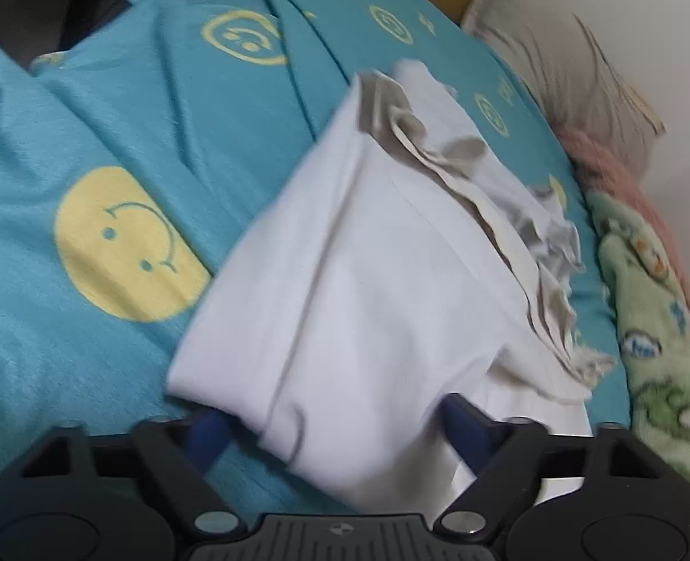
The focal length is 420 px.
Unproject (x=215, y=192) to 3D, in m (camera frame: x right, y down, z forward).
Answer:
(-0.065, -0.044, 0.201)

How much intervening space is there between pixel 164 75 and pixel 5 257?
0.497 feet

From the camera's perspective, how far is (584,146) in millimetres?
825

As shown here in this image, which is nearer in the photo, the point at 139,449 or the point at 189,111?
the point at 139,449

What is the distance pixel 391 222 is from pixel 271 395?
0.10 metres

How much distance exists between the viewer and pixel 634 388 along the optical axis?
0.51 m

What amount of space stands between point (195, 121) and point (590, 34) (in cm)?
104.6

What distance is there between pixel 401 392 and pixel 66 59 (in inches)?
10.71

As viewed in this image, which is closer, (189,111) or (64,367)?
(64,367)

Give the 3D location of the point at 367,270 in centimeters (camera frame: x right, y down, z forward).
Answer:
(0.9, -0.4, 17.5)

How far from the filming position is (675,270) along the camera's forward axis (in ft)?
2.22

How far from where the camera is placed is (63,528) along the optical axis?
47 mm

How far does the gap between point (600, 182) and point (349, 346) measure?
85.5 cm

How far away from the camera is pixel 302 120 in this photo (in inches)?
10.64

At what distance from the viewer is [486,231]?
0.858 ft

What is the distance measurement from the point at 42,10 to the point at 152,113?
863mm

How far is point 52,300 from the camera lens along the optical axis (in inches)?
5.17

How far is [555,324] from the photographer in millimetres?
306

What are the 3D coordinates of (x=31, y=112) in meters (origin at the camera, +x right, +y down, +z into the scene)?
(-0.147, -0.081, 0.145)

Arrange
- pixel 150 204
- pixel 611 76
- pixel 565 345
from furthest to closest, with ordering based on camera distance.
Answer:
pixel 611 76 > pixel 565 345 > pixel 150 204

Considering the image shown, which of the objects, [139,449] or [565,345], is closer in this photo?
[139,449]

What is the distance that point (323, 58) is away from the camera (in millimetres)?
328

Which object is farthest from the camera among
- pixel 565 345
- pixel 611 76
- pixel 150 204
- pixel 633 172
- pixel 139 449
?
pixel 633 172
